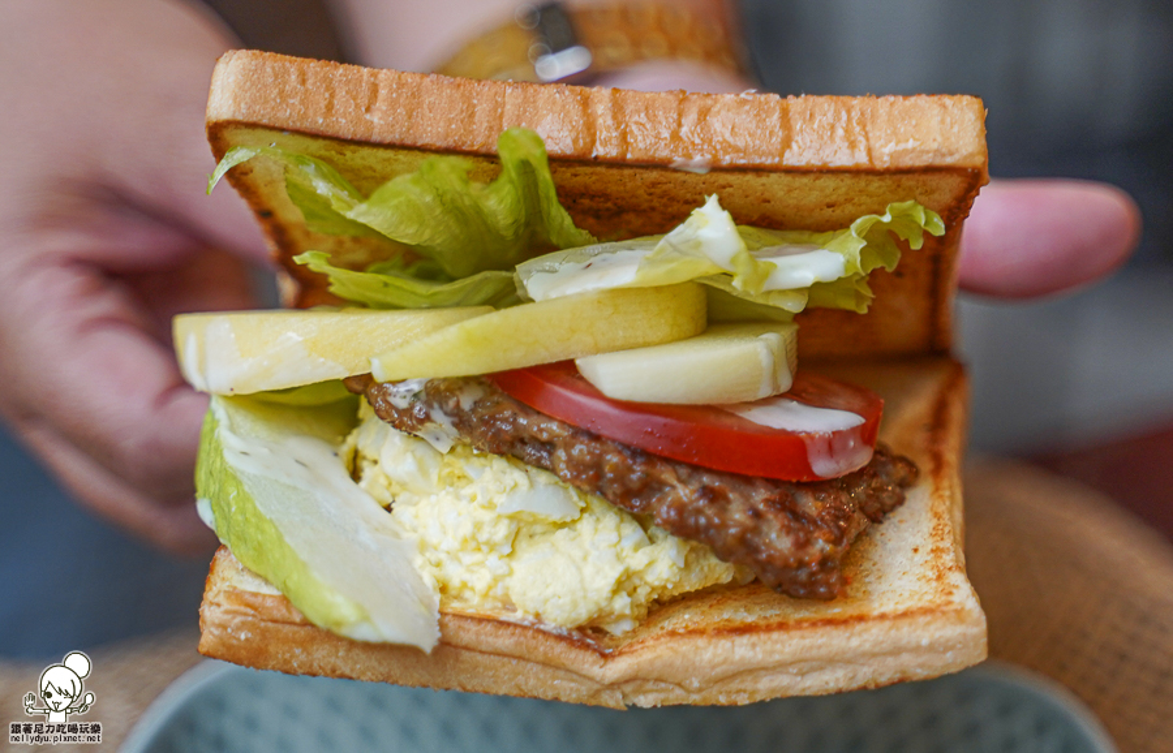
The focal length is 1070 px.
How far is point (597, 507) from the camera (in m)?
0.163
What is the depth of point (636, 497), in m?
0.155
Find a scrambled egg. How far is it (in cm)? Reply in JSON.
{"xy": [521, 536], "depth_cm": 16.2}
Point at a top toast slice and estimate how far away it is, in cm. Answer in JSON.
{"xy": [630, 166], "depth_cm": 15.4}
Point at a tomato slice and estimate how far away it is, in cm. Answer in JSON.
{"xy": [720, 424], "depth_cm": 15.5}
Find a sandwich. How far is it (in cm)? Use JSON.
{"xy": [585, 390], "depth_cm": 15.7}
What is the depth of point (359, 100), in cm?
15.1
